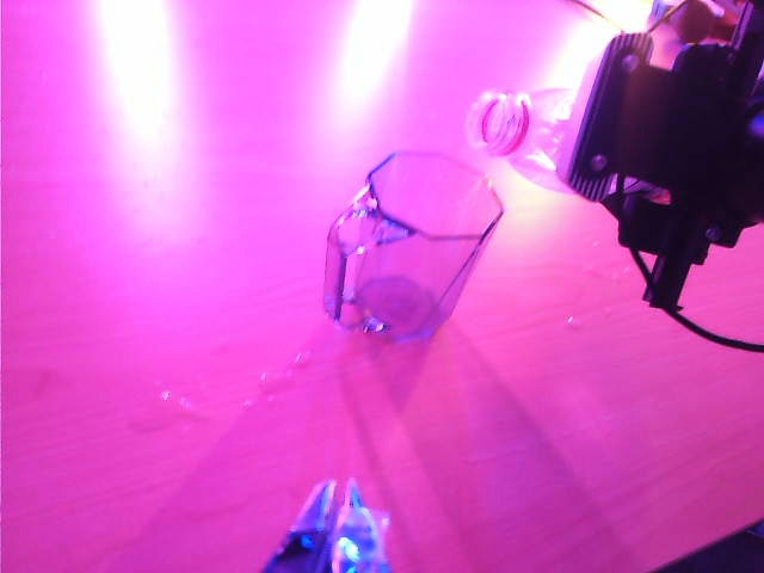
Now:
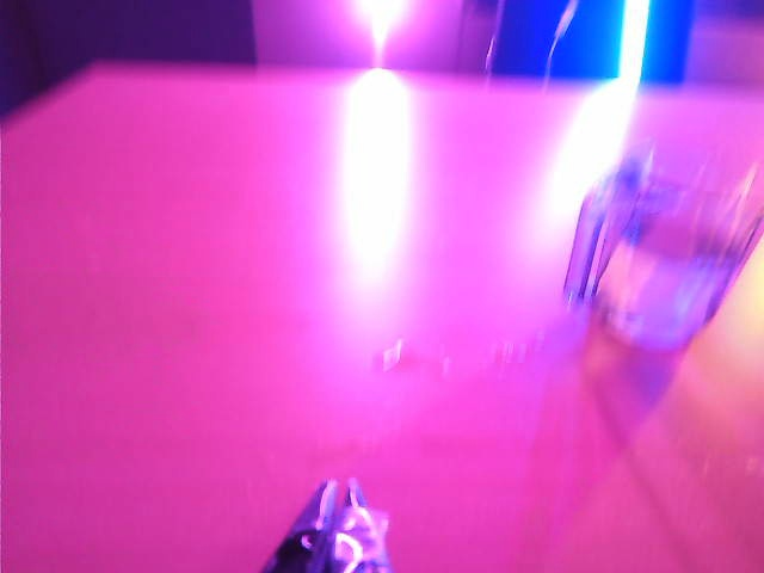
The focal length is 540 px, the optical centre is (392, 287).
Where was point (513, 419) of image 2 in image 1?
[276, 461]
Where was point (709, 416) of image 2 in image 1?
[446, 413]
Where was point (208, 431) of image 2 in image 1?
out of view
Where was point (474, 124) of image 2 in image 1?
[236, 48]
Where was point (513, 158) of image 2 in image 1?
[281, 100]
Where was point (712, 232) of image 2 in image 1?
[443, 264]
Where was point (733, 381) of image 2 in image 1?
[468, 370]
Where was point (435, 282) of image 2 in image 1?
[194, 296]
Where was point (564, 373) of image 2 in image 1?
[325, 392]
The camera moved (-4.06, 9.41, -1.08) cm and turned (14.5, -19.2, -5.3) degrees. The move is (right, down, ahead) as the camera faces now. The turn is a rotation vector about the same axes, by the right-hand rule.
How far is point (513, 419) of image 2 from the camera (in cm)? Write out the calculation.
In image 1: (276, 461)
Lens distortion: small
Without the rotation = (276, 461) rotated by (-14.5, 19.2, 5.3) degrees = (433, 619)
Shift in y = 619 - 419 = 200 px
Pixels from centre = 619 - 287 = 332 px
Depth = (focal length * move down - pixels from centre * move ahead) / shift = (540 * 9.41 - 332 * (-1.08)) / 200 = (5081.4 - (-358.56)) / 200 = 5439.96 / 200 = 27.2 cm
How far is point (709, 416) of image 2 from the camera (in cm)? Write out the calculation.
In image 1: (446, 413)
Lens distortion: small
Without the rotation = (446, 413) rotated by (-14.5, 19.2, 5.3) degrees = (638, 608)
Shift in y = 608 - 416 = 192 px
Pixels from centre = 608 - 287 = 321 px
Depth = (focal length * move down - pixels from centre * move ahead) / shift = (540 * 9.41 - 321 * (-1.08)) / 192 = (5081.4 - (-346.68)) / 192 = 5428.08 / 192 = 28.3 cm
